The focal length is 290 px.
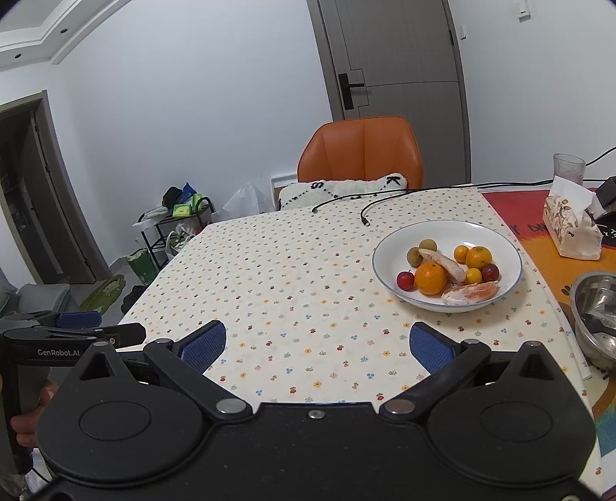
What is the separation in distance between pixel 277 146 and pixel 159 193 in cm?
108.3

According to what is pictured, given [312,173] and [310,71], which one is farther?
[310,71]

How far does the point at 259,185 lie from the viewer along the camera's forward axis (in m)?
1.972

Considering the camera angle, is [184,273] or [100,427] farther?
[184,273]

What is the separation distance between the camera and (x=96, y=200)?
2177 mm

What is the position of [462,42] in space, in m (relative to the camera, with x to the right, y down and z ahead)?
(0.880, -1.279, 1.211)

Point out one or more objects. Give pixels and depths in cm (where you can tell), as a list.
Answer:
- tissue pack (570, 227)
- red plum (404, 278): 35.7 cm
- glass (568, 166)
- steel bowl (597, 308)

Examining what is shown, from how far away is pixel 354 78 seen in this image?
1.522 m

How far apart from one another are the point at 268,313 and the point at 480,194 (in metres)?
0.531

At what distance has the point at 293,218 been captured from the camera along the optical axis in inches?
26.26

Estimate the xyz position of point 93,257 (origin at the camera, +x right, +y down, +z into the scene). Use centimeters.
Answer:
(-223.1, 2.4, 223.4)

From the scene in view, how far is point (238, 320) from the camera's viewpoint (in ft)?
1.286

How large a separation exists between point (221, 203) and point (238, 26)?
1.321 m

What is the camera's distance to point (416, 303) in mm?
301

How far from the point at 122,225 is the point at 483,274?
2.869 meters

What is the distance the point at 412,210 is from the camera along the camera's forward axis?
1.901ft

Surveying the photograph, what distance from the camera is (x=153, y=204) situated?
7.033 feet
